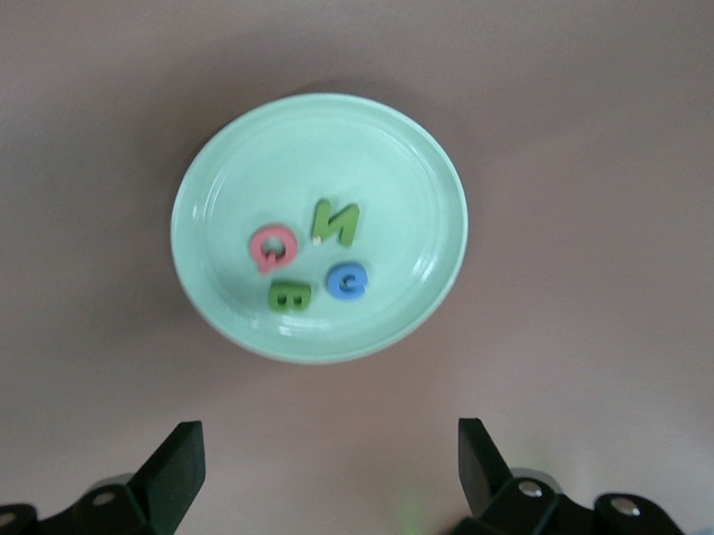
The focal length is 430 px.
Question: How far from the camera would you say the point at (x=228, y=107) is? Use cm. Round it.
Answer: 26 cm

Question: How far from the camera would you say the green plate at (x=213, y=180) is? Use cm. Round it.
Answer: 27 cm

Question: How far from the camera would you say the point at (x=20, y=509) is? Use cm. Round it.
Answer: 10 cm

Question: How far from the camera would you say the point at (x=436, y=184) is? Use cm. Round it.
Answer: 29 cm

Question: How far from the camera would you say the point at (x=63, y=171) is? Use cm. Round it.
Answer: 27 cm

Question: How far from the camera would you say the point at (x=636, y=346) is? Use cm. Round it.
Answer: 43 cm

